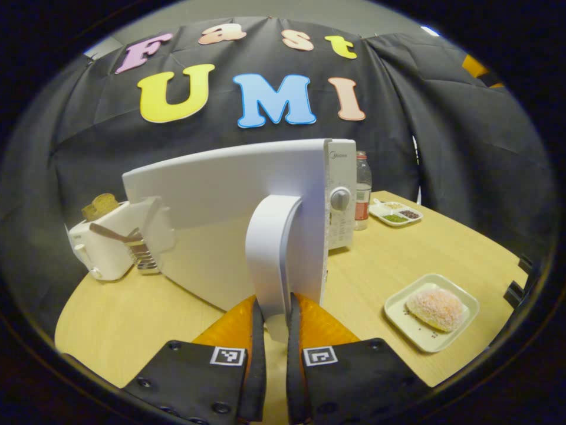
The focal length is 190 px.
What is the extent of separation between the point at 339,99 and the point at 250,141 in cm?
53.8

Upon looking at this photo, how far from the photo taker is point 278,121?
0.737m

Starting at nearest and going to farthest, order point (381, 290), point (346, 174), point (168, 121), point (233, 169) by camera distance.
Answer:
point (233, 169) < point (381, 290) < point (346, 174) < point (168, 121)

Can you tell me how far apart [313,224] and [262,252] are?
0.127 ft

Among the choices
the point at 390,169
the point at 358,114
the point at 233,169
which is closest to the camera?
the point at 233,169

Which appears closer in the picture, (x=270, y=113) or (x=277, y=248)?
(x=277, y=248)

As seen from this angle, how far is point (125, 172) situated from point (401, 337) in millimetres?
966

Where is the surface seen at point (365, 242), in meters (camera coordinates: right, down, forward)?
(0.208, 0.083, 0.434)

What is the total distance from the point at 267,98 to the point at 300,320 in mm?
881

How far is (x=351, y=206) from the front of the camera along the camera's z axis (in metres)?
0.354

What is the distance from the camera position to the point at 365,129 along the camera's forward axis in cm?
83.6

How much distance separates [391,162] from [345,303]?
3.127 ft

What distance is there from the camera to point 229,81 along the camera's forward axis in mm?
605

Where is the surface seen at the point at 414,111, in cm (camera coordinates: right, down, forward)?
(78.0, -67.6, 73.9)

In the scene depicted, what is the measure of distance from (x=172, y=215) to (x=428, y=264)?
1.552 feet

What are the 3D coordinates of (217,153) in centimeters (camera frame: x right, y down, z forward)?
(-4.5, -4.7, 11.9)

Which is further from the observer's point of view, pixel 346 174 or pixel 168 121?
pixel 168 121

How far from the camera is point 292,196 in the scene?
0.108 metres

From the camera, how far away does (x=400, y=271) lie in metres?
0.309

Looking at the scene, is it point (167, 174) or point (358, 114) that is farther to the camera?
point (358, 114)

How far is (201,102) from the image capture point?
0.597m

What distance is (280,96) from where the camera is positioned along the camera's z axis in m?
0.703

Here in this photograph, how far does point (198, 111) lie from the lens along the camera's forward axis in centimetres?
60.6
